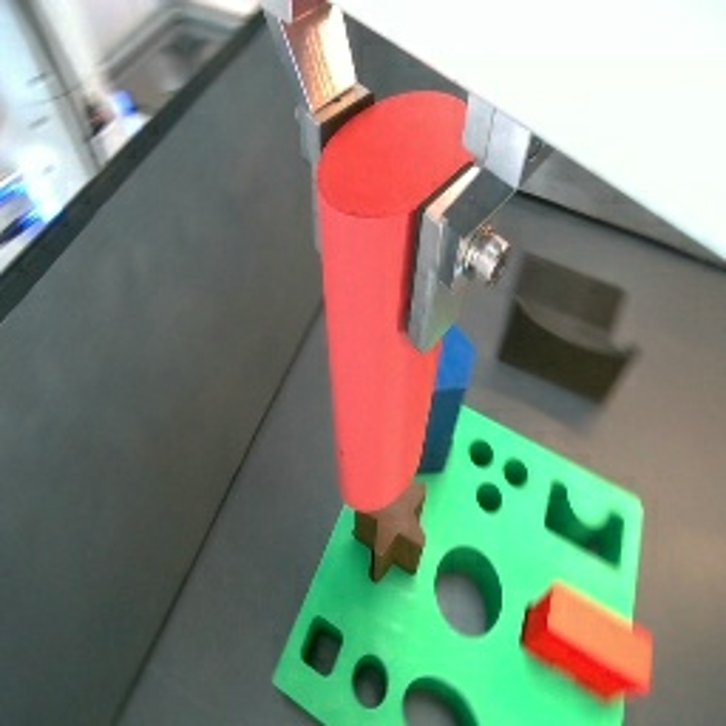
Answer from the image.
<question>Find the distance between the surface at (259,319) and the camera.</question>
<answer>47.1 cm</answer>
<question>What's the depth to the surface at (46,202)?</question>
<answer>51.8 cm</answer>
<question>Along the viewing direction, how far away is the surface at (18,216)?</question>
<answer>54.8 cm</answer>
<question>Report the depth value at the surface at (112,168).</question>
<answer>42.4 cm</answer>
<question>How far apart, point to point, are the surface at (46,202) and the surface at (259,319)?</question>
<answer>28.7 cm</answer>
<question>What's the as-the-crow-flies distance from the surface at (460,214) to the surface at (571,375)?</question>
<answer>41.3 cm</answer>
